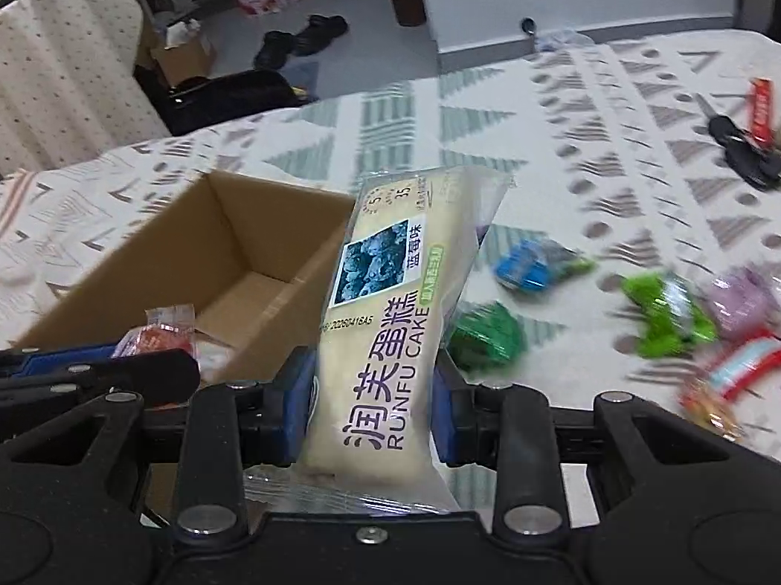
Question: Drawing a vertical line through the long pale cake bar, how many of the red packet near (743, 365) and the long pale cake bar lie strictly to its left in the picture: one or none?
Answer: none

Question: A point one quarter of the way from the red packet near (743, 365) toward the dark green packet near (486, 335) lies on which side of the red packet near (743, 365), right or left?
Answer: left

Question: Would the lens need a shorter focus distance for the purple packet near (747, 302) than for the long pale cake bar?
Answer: no

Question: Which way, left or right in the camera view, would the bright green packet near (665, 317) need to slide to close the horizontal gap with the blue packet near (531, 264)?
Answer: left

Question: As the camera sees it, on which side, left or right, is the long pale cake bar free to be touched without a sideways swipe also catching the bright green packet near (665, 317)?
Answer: left

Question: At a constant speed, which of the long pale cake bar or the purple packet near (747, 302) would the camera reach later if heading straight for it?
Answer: the purple packet

